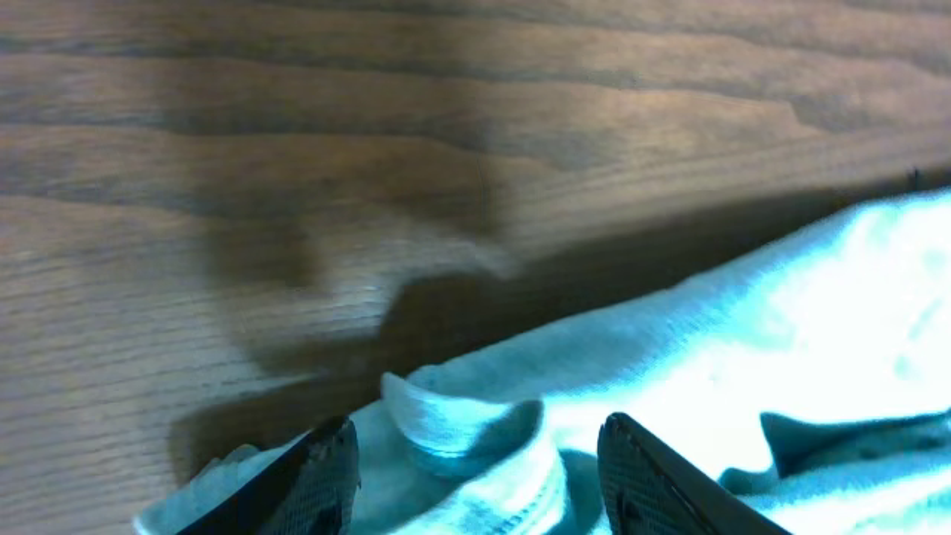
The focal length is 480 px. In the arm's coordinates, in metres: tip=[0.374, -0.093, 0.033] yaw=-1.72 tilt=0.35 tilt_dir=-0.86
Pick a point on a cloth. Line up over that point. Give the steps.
Cloth: at (797, 336)
Where the gripper would land: (458, 401)
Error right in the picture ≈ 0.091 m
Error up in the picture ≈ 0.011 m
Picture right, in the arm's axes = (cos(yaw), sin(yaw)) = (cos(-1.72), sin(-1.72)) = (-0.149, -0.989)
Picture up, in the arm's axes = (-sin(yaw), cos(yaw)) = (0.989, -0.149)
Move = error right · picture right + error up · picture up = 0.091 · (-0.149, -0.989) + 0.011 · (0.989, -0.149) = (-0.003, -0.092) m
New position = tip + move = (0.374, -0.093) + (-0.003, -0.092) = (0.371, -0.185) m
Distance to move = √((-0.003)² + (-0.092)²) = 0.092 m
Lined up to begin with (within 0.02 m)? 0.092 ≥ 0.02, so no
